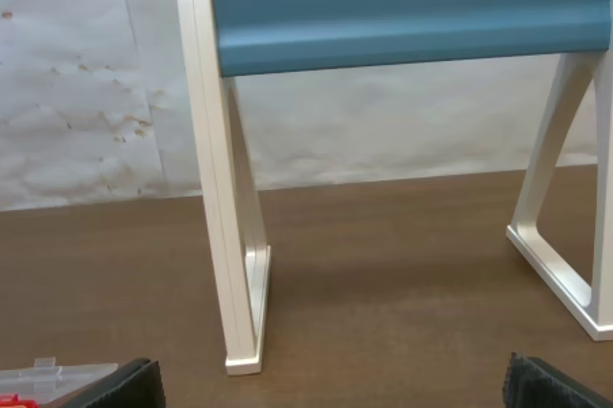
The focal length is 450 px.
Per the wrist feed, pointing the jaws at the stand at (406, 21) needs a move up.
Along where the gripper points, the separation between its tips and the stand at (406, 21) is 24.9 centimetres.
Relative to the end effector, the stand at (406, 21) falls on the right.
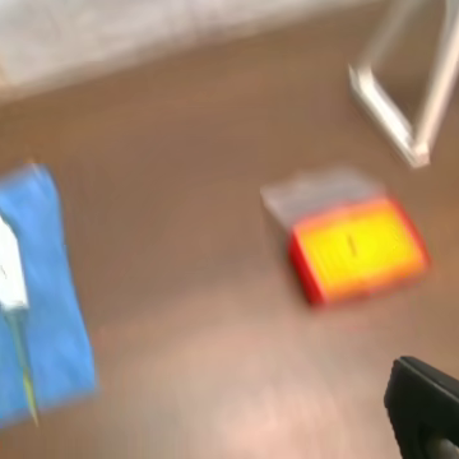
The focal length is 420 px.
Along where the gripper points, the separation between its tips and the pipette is 33.2 centimetres.
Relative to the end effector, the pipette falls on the left.
